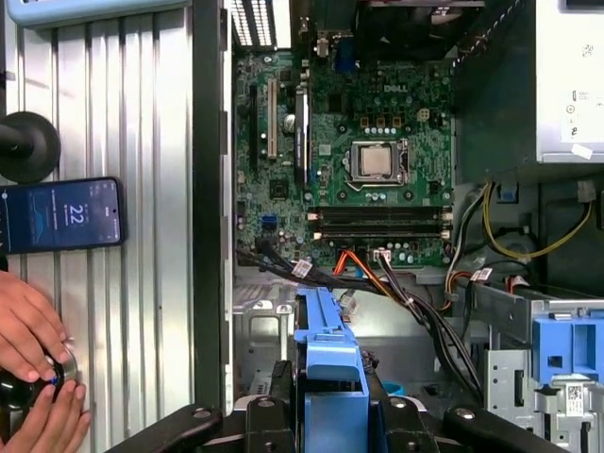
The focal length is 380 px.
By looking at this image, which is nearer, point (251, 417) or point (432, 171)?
point (251, 417)

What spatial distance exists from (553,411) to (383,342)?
18.7 centimetres

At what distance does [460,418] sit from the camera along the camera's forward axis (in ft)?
0.34

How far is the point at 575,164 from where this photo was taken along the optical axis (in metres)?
0.29

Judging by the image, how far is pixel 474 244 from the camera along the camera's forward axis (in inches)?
17.03

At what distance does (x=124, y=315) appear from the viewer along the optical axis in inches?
17.25

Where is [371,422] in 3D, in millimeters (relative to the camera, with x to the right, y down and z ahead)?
(23, 61, 119)

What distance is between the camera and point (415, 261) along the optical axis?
0.42 meters

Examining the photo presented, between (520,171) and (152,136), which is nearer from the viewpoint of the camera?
(520,171)

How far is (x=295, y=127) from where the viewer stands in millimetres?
353

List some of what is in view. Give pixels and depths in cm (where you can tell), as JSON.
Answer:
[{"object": "green motherboard", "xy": [284, 188], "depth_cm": 41.8}, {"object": "slatted worktop", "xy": [142, 284], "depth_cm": 43.8}, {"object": "grey power supply", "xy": [571, 85], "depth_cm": 28.2}, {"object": "case wall", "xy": [211, 188], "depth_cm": 26.5}, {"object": "CPU socket", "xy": [377, 162], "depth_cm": 41.7}, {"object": "orange cable", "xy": [364, 267]}]

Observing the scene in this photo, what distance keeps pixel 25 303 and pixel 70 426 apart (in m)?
0.15

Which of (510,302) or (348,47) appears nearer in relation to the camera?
(510,302)

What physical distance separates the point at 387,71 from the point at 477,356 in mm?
342

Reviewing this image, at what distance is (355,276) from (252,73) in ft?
0.83

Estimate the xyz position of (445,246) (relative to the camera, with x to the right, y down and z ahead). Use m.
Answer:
(0.163, 0.017, 0.419)

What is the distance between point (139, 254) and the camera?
1.434 ft

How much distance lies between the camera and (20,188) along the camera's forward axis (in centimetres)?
42.4
